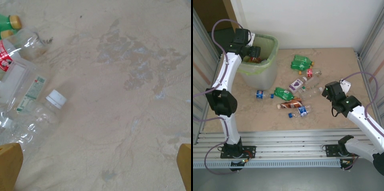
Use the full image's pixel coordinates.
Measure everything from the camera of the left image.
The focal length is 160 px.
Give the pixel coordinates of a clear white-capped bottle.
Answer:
(40, 115)

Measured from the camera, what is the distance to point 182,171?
89 mm

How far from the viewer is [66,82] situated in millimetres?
319

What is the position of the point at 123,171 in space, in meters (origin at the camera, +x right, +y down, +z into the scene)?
(0.044, 0.120, 0.246)

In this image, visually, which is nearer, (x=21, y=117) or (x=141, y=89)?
(x=21, y=117)

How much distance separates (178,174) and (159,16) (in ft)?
1.009

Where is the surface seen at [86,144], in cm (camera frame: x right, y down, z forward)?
(-1.5, 8.5, 27.0)

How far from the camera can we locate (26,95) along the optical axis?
270mm

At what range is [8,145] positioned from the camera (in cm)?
8.7

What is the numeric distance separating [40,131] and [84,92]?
0.106m

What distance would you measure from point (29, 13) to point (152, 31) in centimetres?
31.7

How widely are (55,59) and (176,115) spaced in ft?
0.866

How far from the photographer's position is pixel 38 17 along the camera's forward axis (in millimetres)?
400

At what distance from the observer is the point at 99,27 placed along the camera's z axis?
0.353 metres

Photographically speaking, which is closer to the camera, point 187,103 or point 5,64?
point 187,103

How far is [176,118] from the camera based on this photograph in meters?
0.258

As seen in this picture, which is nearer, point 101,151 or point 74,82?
point 101,151

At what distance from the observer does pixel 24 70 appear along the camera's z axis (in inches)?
10.58
